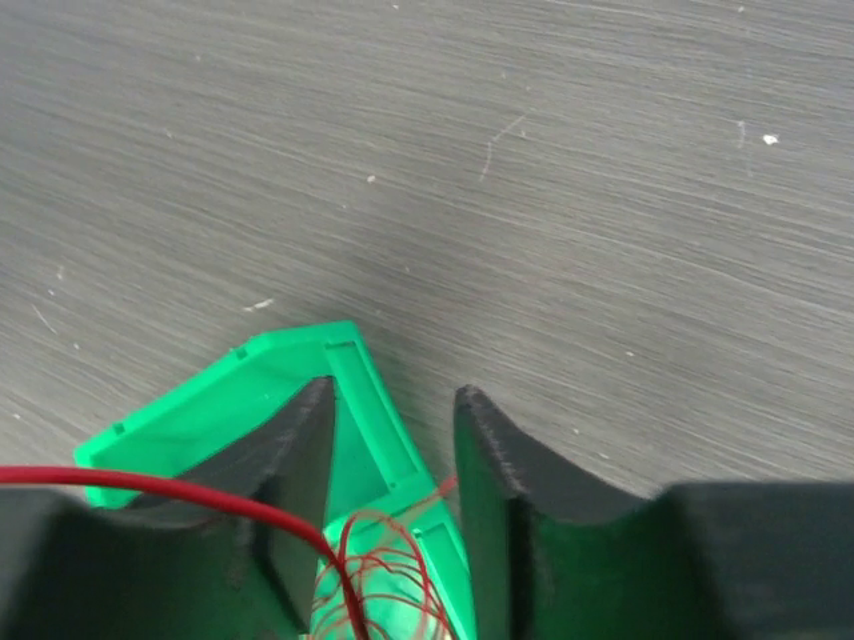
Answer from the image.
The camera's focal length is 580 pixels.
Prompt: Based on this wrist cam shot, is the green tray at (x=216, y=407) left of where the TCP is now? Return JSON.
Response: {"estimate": true}

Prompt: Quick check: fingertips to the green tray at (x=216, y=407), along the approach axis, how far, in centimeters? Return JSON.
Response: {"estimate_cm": 11.5}

